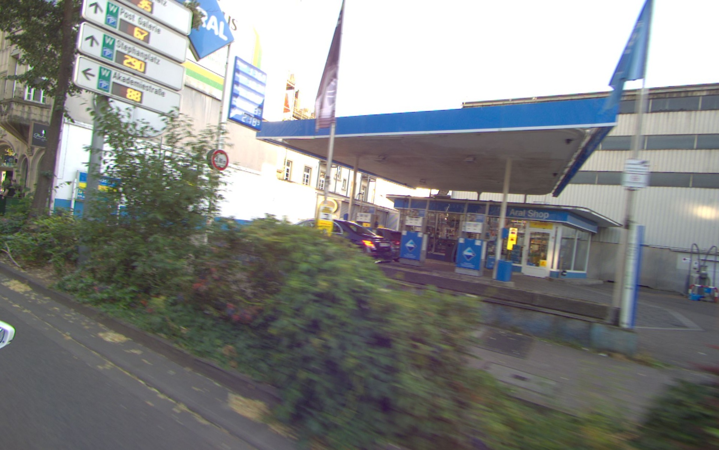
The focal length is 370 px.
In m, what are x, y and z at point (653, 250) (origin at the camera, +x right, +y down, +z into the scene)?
(16.80, 0.84, 21.26)

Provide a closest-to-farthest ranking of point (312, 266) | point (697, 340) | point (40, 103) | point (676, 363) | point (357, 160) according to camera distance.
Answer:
point (312, 266) → point (676, 363) → point (697, 340) → point (357, 160) → point (40, 103)

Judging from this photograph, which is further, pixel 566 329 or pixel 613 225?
pixel 613 225

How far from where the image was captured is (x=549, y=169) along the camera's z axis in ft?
41.9

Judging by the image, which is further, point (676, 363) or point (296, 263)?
point (676, 363)

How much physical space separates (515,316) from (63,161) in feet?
61.3

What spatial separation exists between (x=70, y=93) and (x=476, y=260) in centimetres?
1225

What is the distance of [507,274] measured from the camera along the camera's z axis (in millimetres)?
11631

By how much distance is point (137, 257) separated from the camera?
205 inches

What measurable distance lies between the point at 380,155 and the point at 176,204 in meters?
10.1

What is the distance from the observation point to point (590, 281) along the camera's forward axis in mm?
18341

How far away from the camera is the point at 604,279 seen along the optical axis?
2241 centimetres

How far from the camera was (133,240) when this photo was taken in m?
4.86

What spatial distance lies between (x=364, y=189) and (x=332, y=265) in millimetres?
44781

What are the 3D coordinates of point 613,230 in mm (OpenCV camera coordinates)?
(15177, -272, 22204)

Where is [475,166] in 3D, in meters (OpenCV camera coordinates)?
(4.30, -2.48, 13.87)

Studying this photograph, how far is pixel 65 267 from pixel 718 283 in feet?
91.7

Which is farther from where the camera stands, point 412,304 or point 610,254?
point 610,254

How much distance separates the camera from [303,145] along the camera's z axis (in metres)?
14.0

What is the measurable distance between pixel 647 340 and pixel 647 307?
6.02m

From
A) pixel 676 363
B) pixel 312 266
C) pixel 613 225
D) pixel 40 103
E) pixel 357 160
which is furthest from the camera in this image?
pixel 613 225

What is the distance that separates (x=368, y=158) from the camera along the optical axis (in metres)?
15.0

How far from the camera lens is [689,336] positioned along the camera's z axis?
6992 mm
